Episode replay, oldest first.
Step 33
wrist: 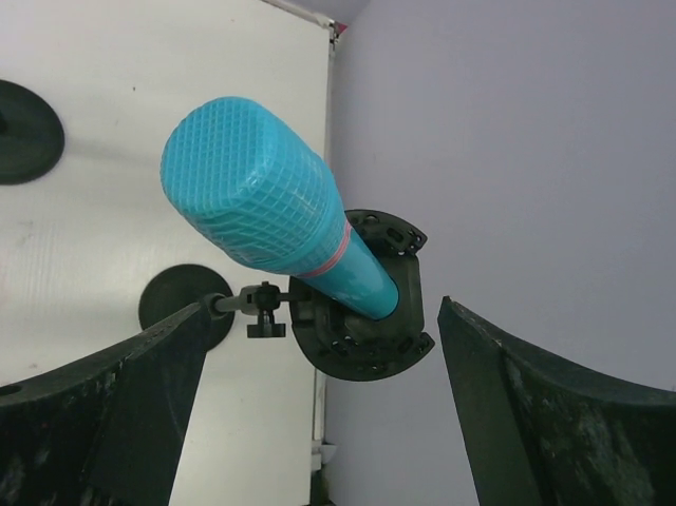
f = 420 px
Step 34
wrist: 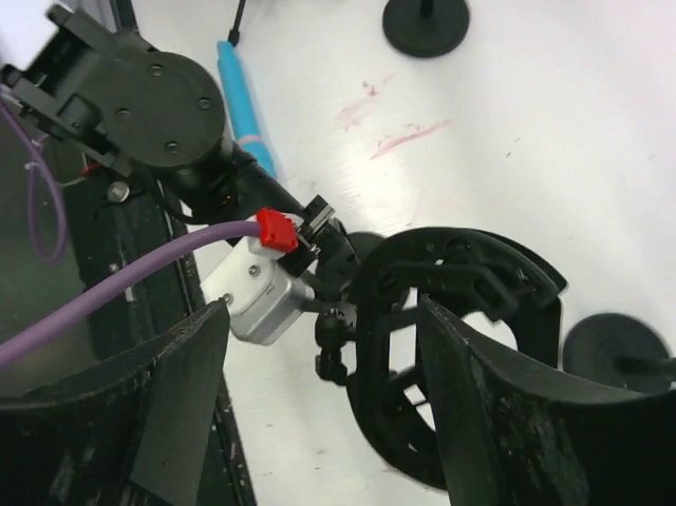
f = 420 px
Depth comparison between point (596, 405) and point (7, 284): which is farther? It would be point (7, 284).
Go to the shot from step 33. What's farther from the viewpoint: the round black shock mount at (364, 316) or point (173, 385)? My answer is the round black shock mount at (364, 316).
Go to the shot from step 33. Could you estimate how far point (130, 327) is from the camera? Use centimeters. I'd estimate 46.6cm.
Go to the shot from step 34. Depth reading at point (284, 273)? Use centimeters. It's about 20.3cm away.
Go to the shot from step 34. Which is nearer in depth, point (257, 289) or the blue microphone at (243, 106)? The nearer one is point (257, 289).
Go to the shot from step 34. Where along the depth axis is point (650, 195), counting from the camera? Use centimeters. Close to 48.0cm.
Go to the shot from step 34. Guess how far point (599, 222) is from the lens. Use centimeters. That's 48.0cm.
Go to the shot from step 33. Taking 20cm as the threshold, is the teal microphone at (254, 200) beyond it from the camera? no
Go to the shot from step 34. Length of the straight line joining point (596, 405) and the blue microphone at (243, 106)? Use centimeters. roughly 54.3cm
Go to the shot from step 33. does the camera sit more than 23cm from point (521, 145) yes
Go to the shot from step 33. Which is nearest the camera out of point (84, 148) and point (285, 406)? Should be point (84, 148).
